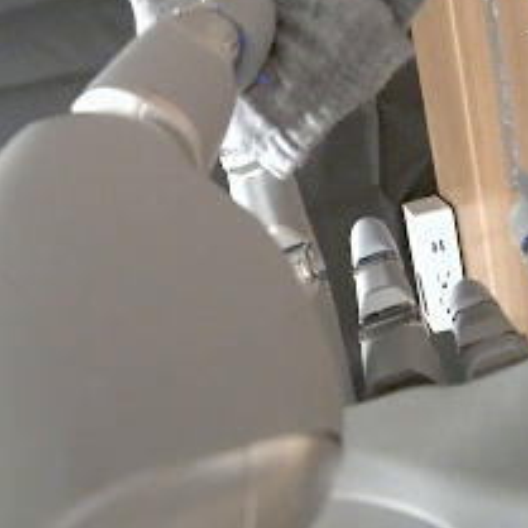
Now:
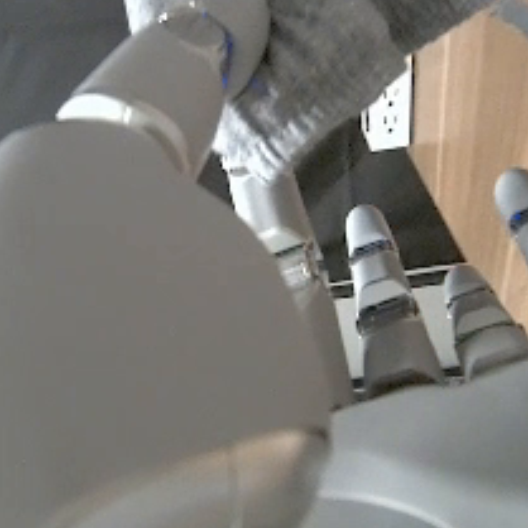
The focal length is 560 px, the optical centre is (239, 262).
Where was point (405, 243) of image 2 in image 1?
hidden
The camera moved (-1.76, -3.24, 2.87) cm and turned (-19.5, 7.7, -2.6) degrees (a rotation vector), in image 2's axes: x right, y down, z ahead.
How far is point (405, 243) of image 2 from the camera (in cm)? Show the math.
Same point in image 1: hidden, so can't triangulate
Estimated depth ≈ 77.7 cm
